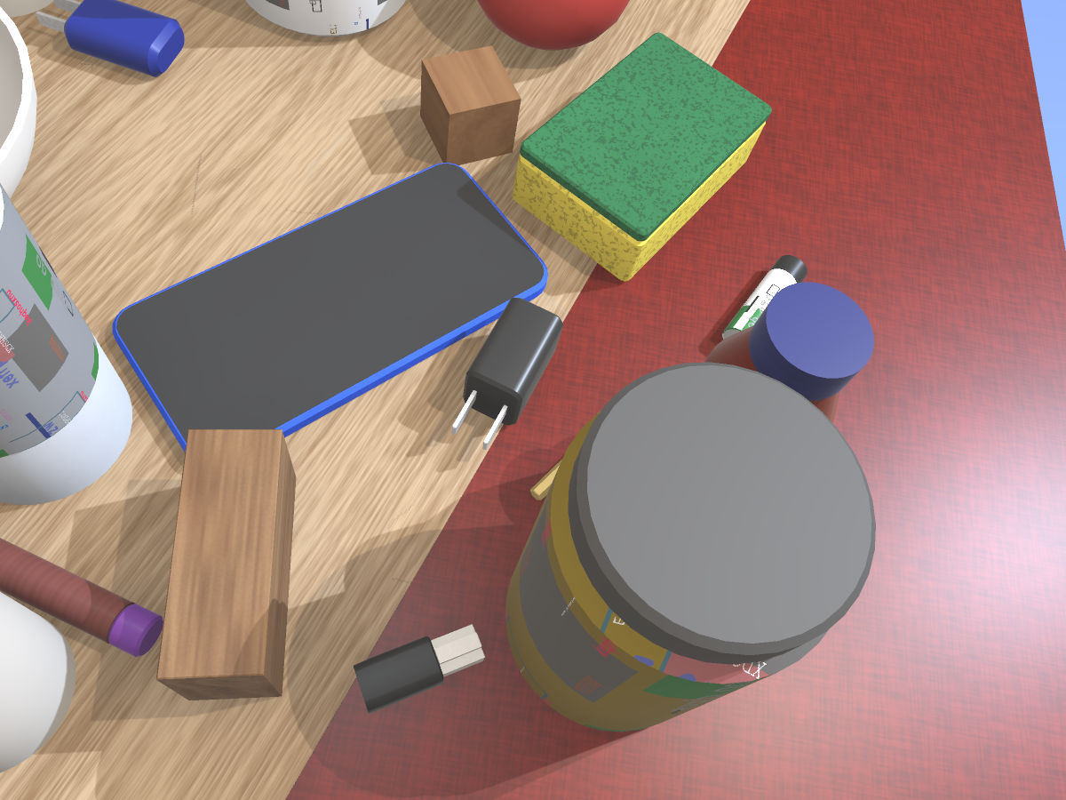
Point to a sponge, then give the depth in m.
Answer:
[638,154], 0.358 m

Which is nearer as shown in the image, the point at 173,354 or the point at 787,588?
the point at 787,588

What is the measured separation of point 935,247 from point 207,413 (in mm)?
332

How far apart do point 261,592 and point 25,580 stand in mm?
83

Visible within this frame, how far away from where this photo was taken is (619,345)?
35.7 cm

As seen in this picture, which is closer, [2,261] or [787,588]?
[787,588]

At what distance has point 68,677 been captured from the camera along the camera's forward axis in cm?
26.6

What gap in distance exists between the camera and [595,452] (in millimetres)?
192

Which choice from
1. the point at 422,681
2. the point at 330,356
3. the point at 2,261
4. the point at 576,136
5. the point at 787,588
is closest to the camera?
the point at 787,588

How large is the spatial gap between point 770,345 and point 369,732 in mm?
175

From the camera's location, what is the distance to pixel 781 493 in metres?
0.194

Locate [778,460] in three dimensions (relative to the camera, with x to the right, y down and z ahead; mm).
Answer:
(57, 14, 198)

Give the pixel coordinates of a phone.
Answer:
(329,307)

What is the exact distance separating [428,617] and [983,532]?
22.1 centimetres

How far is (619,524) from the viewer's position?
0.185 m

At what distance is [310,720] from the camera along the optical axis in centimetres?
27.6

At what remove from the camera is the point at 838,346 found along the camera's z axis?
228 mm

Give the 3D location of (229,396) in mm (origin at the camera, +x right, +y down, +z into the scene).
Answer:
(-111, -1, 313)

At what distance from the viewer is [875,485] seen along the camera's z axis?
34.4 centimetres
